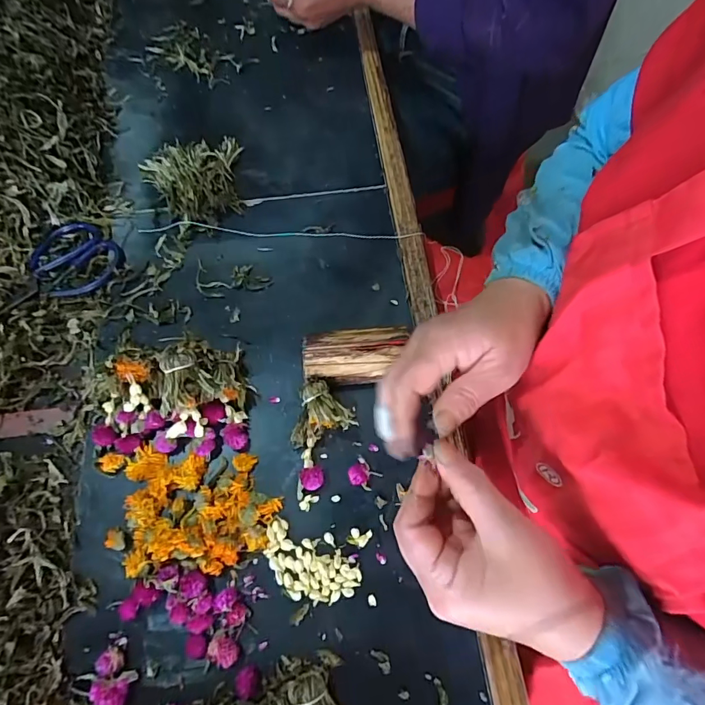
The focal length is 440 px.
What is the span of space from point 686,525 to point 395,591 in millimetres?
214

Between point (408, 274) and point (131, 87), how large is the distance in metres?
0.454

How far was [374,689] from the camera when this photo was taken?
12.42 inches

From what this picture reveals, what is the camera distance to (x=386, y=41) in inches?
23.80

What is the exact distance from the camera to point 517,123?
653 mm

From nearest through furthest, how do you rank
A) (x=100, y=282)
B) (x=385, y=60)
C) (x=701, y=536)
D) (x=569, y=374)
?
(x=701, y=536), (x=569, y=374), (x=100, y=282), (x=385, y=60)

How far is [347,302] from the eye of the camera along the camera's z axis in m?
0.445

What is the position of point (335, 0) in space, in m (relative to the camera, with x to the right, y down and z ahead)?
(-0.021, -0.439, 0.545)

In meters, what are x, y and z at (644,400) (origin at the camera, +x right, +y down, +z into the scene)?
(0.157, 0.026, 0.234)

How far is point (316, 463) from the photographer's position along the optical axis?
0.382m

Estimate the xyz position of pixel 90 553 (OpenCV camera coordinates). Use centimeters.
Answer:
(-21.2, 16.3, 35.3)

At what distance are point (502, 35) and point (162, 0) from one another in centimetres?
50.2

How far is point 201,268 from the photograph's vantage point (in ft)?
1.495

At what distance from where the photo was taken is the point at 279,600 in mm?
338

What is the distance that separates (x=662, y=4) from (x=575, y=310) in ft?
3.773

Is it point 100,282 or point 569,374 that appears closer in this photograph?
point 569,374

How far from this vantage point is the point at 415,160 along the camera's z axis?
659 mm

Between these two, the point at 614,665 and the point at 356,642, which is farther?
the point at 356,642

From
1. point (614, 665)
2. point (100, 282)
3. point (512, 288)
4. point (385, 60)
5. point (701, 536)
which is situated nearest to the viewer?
point (701, 536)

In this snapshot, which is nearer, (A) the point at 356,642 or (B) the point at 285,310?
(A) the point at 356,642

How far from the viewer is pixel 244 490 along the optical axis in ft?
1.191

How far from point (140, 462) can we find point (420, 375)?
0.841 ft

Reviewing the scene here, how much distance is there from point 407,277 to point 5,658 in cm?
44.7
